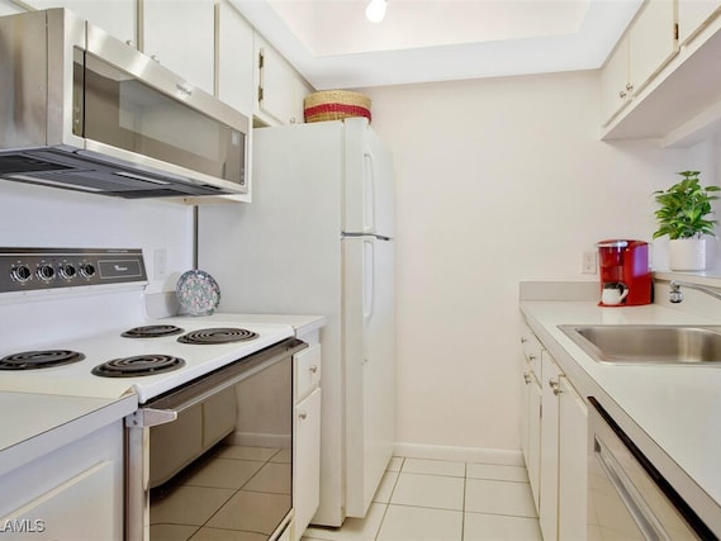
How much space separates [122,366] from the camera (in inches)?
42.1

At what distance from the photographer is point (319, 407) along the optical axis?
1.99m

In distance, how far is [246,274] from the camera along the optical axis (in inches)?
83.1

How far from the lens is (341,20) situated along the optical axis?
243 centimetres

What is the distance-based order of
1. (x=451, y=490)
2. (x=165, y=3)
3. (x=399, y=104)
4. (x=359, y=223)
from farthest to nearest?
(x=399, y=104) > (x=451, y=490) > (x=359, y=223) > (x=165, y=3)

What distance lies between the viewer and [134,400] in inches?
36.5

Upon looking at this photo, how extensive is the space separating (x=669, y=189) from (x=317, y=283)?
181 centimetres

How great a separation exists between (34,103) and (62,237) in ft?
1.89

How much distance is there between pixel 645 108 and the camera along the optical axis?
203 centimetres

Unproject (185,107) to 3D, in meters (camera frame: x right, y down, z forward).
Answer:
(-0.53, -0.49, 1.43)

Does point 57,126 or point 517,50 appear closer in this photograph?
point 57,126

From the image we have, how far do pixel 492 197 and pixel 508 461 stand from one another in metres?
1.50

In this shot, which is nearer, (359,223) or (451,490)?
(359,223)

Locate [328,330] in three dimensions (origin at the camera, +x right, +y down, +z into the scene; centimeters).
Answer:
(-13, 25, 203)

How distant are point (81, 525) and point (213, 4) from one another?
5.54 ft

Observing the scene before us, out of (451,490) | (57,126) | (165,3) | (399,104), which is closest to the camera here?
(57,126)

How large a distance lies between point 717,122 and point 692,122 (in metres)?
0.17

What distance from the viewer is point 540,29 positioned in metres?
2.23

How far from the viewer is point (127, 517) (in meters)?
0.93

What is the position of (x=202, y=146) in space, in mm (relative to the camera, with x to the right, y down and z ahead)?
(-504, -395, 1518)

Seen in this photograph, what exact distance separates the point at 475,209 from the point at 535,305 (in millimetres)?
671

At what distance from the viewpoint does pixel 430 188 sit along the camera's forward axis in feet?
9.11

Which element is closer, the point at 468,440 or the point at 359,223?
the point at 359,223
